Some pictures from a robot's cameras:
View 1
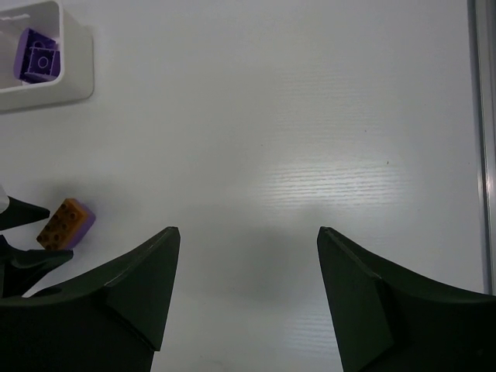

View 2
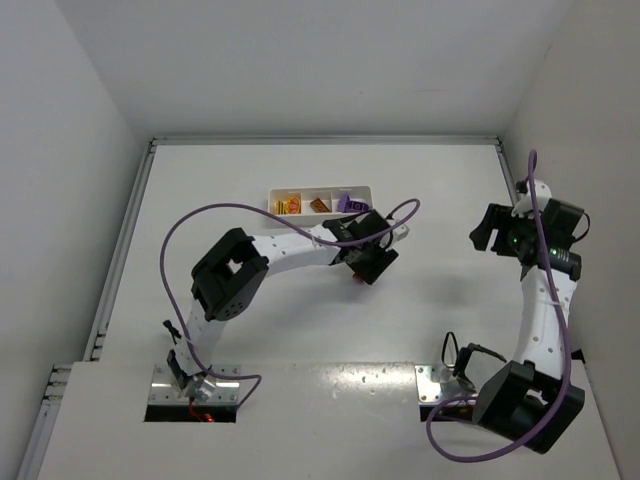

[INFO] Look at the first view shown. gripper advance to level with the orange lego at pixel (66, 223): 0.115 m
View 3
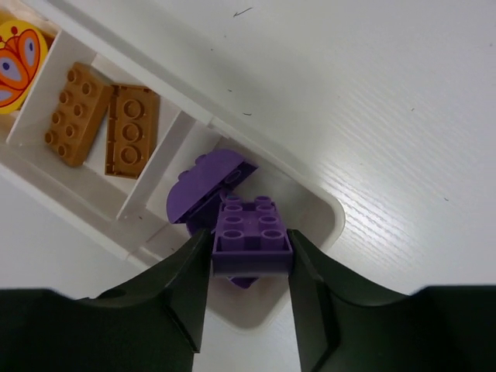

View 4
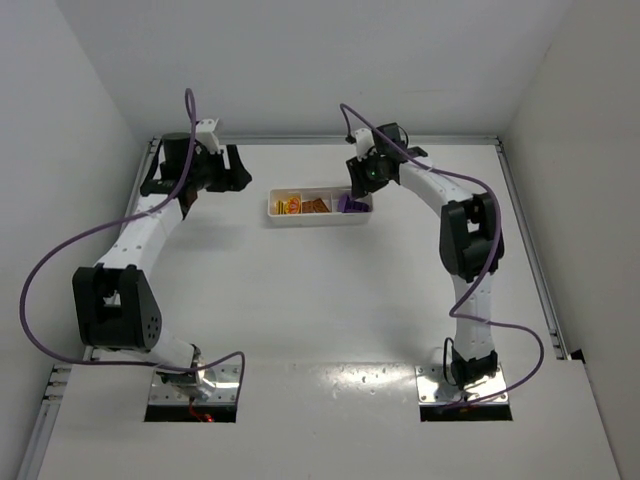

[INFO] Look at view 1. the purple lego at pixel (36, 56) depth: 0.353 m
